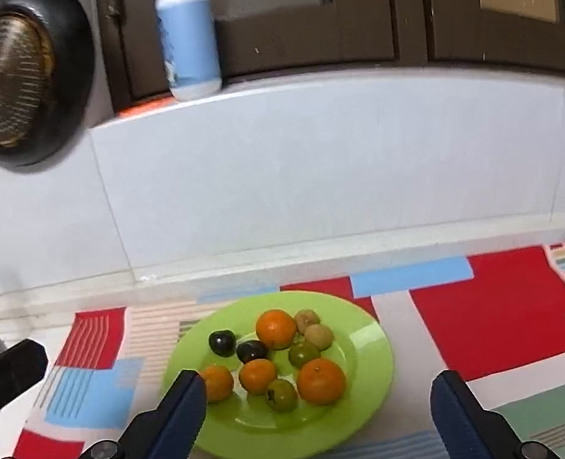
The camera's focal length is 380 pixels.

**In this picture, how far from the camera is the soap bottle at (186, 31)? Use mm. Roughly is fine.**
353 mm.

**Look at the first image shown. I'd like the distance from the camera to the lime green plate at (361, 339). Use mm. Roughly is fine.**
351 mm.

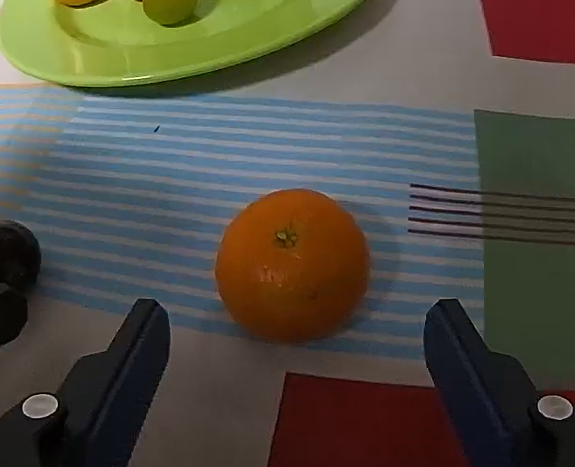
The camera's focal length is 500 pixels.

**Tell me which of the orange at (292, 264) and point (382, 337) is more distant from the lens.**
Point (382, 337).

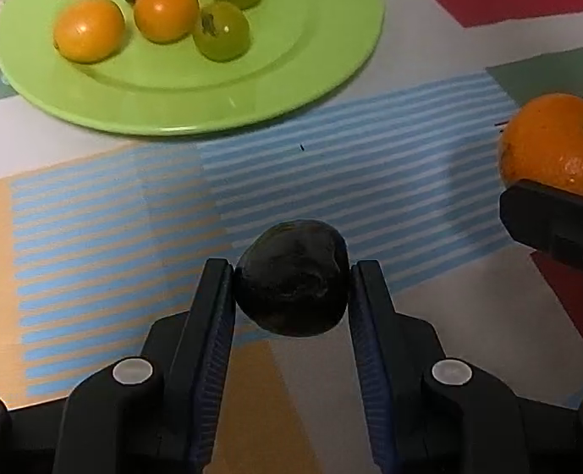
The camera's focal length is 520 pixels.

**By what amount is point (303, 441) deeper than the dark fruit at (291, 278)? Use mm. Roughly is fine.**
48 mm.

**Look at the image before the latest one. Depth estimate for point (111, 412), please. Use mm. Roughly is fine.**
78 mm.

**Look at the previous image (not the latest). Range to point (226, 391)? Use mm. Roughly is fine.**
137 mm.

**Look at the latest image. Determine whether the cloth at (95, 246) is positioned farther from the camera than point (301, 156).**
No.

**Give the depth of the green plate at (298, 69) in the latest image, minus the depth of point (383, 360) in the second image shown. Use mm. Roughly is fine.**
101 mm.

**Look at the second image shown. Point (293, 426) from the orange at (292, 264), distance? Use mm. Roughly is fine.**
47 mm.

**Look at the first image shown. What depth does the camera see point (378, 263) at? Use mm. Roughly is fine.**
453 mm.

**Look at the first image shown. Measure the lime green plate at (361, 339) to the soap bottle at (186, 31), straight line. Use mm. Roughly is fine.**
369 mm.

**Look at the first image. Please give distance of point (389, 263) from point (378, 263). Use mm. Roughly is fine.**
14 mm.

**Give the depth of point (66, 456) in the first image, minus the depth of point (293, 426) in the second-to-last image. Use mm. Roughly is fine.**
142 mm.

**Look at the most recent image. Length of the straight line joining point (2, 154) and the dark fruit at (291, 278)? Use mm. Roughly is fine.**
177 mm.

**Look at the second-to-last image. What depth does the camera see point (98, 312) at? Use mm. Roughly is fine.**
152 mm.

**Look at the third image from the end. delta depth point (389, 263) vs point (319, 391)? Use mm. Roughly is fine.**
168 mm.

